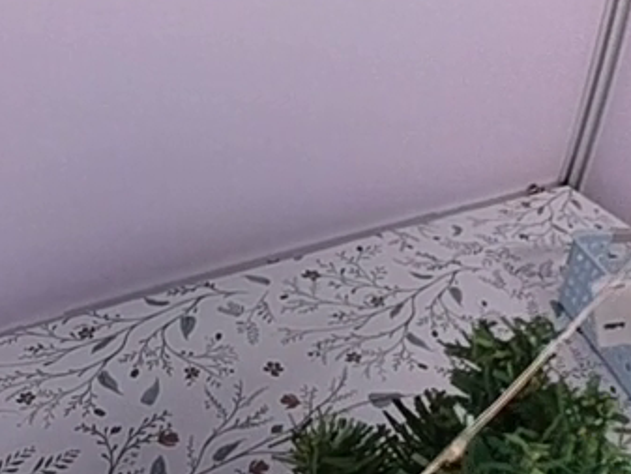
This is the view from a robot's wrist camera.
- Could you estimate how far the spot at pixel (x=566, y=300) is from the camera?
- Close to 65.9 cm.
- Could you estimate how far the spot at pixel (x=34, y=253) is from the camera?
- Close to 54.5 cm.
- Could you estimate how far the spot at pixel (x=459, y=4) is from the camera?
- Close to 68.3 cm.
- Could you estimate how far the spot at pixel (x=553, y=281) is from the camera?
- Close to 70.9 cm.
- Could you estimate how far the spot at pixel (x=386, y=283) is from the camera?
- Close to 66.7 cm.
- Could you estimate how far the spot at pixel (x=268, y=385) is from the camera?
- Close to 52.7 cm.
